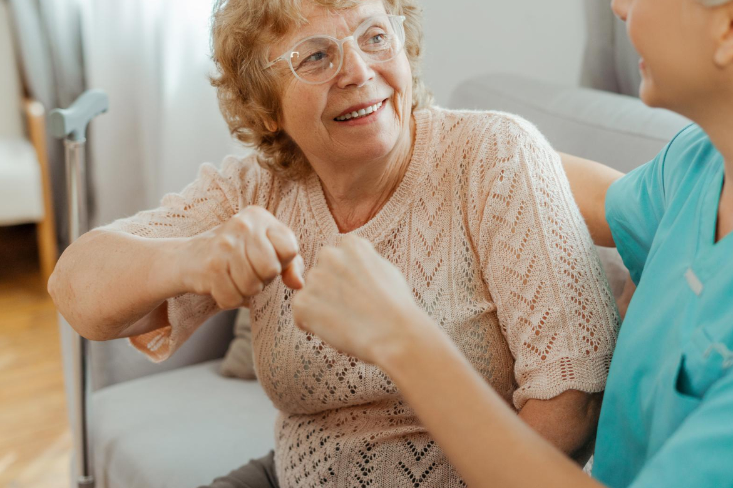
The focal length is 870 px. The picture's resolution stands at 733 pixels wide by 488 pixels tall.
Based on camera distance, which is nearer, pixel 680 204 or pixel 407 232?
pixel 680 204

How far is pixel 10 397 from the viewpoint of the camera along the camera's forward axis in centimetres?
296

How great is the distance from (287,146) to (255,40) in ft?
0.64

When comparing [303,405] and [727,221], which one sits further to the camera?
[303,405]

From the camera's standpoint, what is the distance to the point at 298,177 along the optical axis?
4.63 ft

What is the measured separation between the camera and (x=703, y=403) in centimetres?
76

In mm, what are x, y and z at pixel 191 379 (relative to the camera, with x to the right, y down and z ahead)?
(-416, 321, 2085)

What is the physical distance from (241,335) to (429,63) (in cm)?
101

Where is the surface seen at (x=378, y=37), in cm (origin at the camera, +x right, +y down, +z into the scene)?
(2, -30, 127)

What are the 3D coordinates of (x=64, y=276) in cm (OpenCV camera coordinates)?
(-44, 5, 127)

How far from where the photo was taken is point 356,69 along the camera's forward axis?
122 cm

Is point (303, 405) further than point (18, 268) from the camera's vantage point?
No

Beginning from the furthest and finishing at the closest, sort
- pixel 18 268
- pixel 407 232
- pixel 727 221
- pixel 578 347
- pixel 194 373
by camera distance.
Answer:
pixel 18 268 → pixel 194 373 → pixel 407 232 → pixel 578 347 → pixel 727 221

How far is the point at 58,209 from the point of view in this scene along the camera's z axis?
12.6 ft

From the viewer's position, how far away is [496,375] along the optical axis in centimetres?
122

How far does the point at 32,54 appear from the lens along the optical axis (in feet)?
11.8

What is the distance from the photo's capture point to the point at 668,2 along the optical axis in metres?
0.77

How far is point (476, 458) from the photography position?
77 cm

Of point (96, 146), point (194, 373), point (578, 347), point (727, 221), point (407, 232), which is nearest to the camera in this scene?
point (727, 221)

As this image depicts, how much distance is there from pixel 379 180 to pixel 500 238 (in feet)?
0.81

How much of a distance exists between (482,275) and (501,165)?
157 millimetres

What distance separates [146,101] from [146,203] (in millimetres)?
382

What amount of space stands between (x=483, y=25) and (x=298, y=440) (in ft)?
4.59
